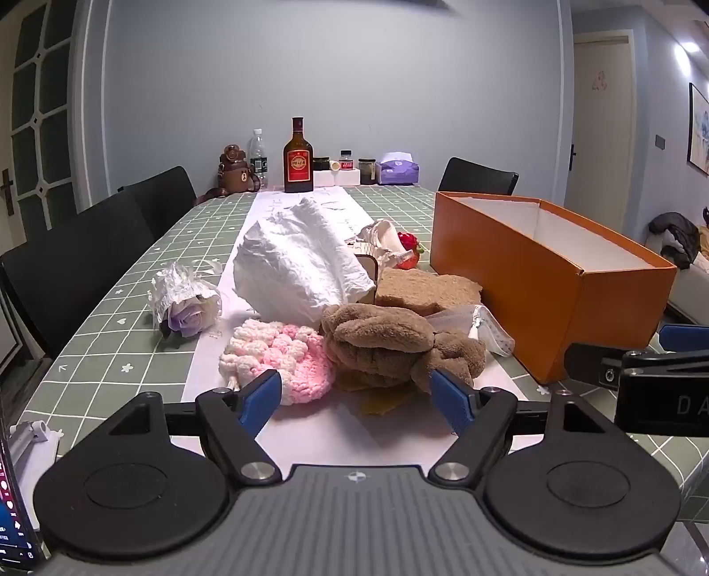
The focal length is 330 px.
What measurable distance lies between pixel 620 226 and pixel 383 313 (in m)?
2.527

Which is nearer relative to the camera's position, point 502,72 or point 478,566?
point 478,566

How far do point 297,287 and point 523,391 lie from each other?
8.76 inches

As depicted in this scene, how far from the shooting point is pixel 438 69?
3.395 feet

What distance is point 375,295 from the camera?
1.111ft

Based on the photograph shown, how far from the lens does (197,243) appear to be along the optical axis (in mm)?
584

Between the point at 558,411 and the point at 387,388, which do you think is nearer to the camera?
the point at 558,411

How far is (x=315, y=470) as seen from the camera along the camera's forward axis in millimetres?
62

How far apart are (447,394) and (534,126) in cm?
155.9

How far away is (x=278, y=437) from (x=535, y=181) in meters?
1.572

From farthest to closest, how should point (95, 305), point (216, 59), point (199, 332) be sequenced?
point (216, 59) → point (95, 305) → point (199, 332)

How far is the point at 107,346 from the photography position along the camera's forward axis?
0.967ft

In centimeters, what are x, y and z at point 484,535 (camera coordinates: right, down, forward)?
(2.1, 4.0, 4.1)

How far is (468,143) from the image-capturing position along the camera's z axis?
1.201 m

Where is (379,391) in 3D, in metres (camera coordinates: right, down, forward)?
(0.019, 0.076, 0.259)

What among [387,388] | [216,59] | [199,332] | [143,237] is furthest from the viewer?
[216,59]

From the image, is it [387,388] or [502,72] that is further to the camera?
[502,72]

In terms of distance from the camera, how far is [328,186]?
1097 millimetres

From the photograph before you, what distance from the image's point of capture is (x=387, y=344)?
215mm

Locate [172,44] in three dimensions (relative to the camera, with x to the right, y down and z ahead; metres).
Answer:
(-0.665, -0.908, 0.794)

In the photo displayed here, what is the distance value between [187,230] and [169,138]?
599mm

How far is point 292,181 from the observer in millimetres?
988

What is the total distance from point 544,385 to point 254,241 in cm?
30.8
